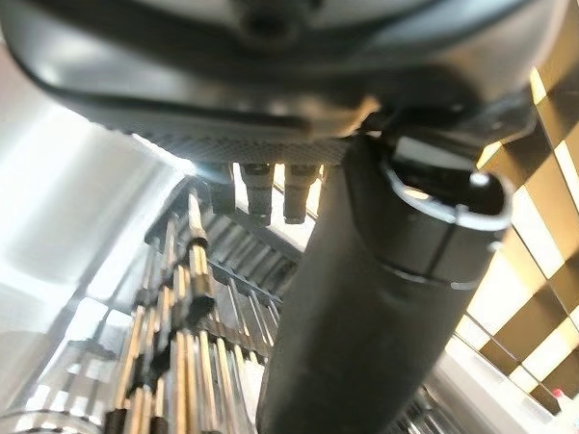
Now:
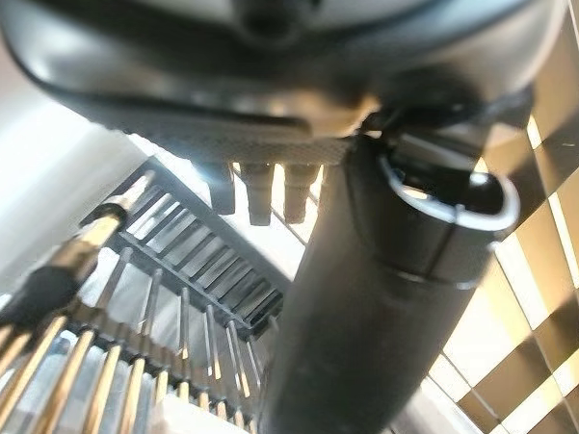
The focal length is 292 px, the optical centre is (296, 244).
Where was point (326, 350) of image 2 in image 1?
on the gripper
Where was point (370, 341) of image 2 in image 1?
on the gripper
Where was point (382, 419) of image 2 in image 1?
on the gripper
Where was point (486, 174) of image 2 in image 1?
on the gripper
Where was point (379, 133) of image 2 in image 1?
on the gripper
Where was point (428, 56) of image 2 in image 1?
on the gripper
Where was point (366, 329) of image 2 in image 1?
on the gripper
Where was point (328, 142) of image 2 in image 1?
on the gripper
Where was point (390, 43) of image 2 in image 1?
on the gripper
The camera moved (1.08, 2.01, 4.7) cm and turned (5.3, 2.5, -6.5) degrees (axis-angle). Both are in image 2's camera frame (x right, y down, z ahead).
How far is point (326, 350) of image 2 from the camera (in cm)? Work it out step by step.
In image 1: it moves with the camera, so can't triangulate
Depth by eye ~ 6.7 cm
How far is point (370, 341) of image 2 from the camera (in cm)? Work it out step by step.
In image 1: it moves with the camera, so can't triangulate
Depth by eye ~ 6.1 cm
